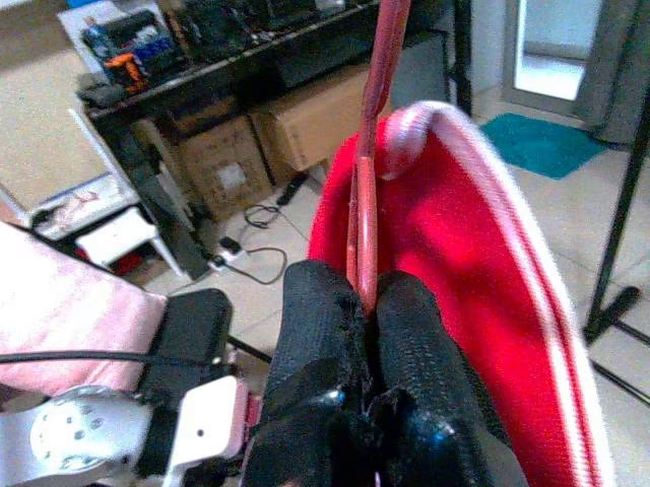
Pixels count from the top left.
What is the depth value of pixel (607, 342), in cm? approx. 95.5 cm
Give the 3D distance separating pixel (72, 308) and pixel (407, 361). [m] approx. 0.852 m
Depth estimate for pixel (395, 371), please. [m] approx. 0.063 m
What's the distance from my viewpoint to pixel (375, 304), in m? approx. 0.081 m
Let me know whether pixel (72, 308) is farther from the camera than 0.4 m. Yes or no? yes
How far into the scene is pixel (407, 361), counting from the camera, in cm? approx. 6.3 cm
